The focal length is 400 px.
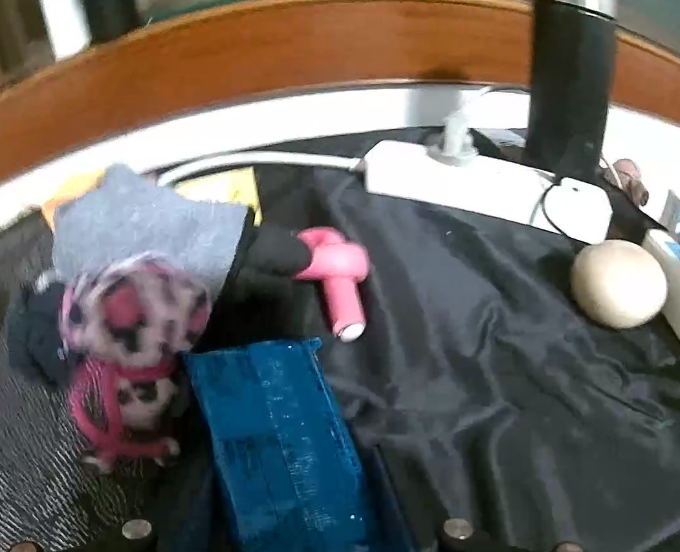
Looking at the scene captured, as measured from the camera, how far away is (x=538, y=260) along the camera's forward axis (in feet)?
0.733

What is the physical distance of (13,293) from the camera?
0.244 metres

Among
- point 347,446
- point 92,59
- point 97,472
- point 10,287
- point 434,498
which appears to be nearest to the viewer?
point 434,498

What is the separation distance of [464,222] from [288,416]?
0.195 meters

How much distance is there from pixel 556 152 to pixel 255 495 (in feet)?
0.971

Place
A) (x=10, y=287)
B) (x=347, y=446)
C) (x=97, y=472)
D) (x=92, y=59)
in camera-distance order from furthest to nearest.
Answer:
1. (x=92, y=59)
2. (x=10, y=287)
3. (x=97, y=472)
4. (x=347, y=446)

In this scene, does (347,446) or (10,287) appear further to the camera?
(10,287)

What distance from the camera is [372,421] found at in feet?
0.480

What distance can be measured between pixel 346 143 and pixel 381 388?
0.298 metres

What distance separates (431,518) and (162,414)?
0.093 metres

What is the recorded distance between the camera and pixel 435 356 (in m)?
0.171

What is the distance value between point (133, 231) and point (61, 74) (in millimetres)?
360

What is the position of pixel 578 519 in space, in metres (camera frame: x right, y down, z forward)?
(0.090, 0.081, 0.104)

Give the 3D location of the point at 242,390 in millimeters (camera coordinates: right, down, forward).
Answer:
(-30, 35, 118)

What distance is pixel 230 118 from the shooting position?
1.340 ft

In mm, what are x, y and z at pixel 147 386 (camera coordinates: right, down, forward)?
(-64, 35, 116)

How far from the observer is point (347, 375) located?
166 millimetres

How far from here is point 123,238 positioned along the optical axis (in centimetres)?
13.9

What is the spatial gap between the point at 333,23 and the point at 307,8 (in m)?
0.031

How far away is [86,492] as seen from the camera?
0.120m

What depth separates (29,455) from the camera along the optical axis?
0.434 feet

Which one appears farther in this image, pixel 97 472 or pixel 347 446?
pixel 97 472

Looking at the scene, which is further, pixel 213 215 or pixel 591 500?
pixel 213 215
